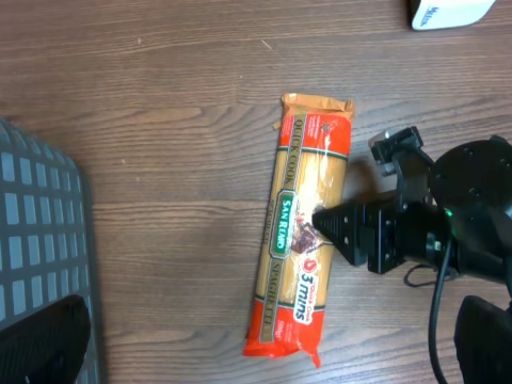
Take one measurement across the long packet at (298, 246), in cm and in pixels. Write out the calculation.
Actual size ≈ 31.4 cm
Opposite edges: (282, 356), (321, 96)
Size in the image = √((321 - 282)² + (356 - 96)²) = 263 px
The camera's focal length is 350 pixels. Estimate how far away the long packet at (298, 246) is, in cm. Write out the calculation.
Distance = focal length · actual size / size in the image = 350 · 31.4 / 263 = 41.8 cm
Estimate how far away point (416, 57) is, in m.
0.445
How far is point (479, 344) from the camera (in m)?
0.079
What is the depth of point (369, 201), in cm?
33.5
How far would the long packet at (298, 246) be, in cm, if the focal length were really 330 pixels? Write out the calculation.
Distance = focal length · actual size / size in the image = 330 · 31.4 / 263 = 39.4 cm
